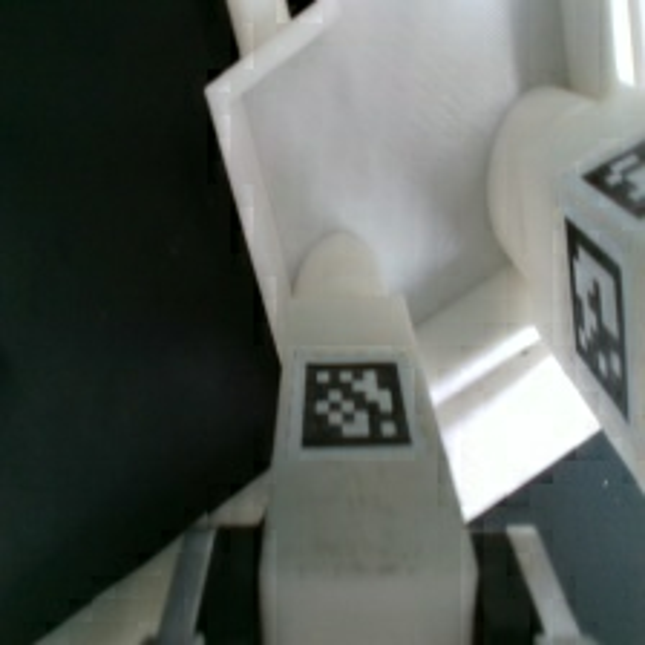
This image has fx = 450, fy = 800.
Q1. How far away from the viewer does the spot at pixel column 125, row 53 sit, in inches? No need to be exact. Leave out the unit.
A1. 5

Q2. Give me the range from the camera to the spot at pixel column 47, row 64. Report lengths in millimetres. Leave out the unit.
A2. 136

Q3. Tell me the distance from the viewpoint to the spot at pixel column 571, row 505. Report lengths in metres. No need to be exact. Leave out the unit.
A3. 0.18

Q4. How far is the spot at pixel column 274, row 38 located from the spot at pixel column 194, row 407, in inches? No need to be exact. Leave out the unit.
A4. 3

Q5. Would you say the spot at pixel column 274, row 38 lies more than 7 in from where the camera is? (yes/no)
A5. No.

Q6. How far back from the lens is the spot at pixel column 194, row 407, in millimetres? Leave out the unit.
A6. 161

